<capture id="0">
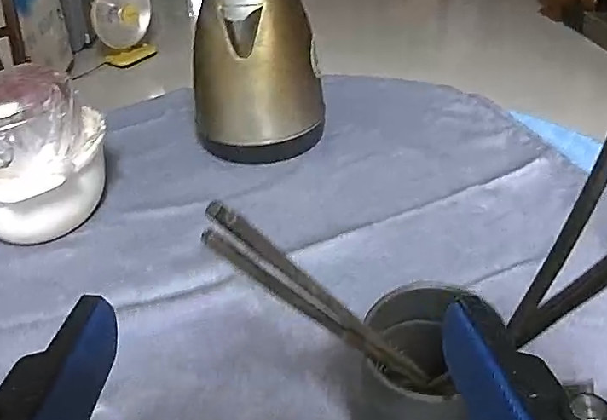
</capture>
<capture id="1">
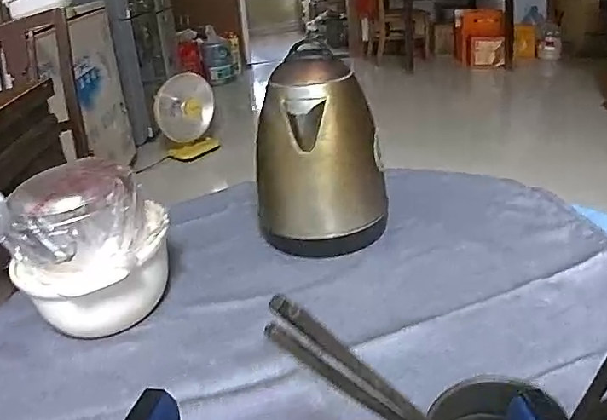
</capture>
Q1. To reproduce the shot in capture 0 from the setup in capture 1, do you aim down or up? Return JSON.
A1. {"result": "down"}

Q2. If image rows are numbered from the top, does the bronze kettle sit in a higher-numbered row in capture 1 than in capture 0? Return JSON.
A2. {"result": "yes"}

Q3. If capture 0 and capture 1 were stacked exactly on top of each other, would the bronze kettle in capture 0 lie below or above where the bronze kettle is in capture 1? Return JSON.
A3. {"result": "above"}

